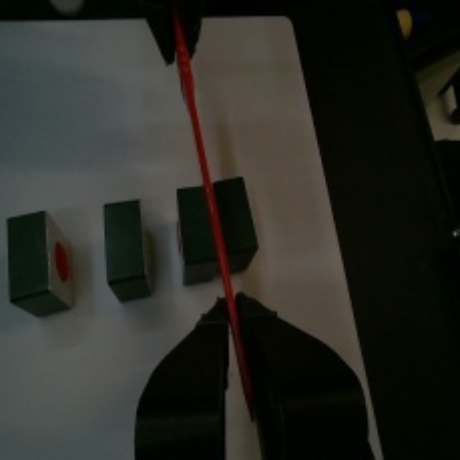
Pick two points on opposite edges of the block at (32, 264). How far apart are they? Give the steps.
True span ≈ 3.4 cm
Edges: (9, 266), (71, 262)
Apparent span = √((71 - 9)² + (266 - 262)²) = 62 px
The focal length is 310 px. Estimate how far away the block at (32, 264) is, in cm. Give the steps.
Depth = focal length · true span / apparent span = 310 · 3.4 / 62 = 17.0 cm
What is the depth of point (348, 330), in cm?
20.8
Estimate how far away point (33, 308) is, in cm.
17.0
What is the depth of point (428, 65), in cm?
48.8
